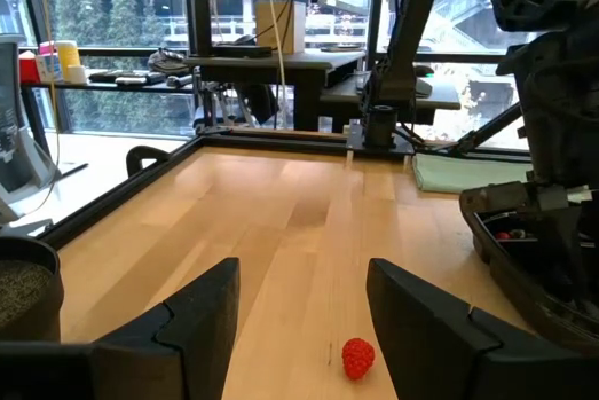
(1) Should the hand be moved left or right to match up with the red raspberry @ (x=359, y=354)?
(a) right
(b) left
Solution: a
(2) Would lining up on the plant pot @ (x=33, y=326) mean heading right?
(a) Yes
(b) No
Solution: b
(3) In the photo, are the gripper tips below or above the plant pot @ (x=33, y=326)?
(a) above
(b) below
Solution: a
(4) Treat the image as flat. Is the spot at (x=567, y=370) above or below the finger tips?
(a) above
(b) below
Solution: b
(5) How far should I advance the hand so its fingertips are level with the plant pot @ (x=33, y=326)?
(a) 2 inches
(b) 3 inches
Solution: b
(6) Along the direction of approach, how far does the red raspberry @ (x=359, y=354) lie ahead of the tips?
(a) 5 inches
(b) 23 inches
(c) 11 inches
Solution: a
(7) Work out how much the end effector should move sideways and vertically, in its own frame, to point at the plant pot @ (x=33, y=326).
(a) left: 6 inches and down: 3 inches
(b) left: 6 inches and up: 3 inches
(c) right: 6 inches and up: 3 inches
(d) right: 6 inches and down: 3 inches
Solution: a
